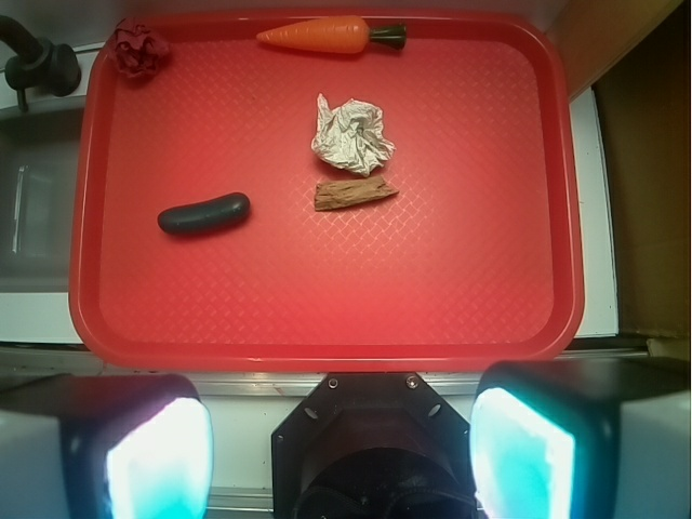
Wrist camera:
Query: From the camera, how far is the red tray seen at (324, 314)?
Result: 28.4cm
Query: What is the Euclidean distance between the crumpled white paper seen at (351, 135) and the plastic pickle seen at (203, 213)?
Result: 13.0cm
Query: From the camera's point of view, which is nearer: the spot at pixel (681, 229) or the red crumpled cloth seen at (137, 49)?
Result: the spot at pixel (681, 229)
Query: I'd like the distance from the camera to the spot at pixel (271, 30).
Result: 29.6cm
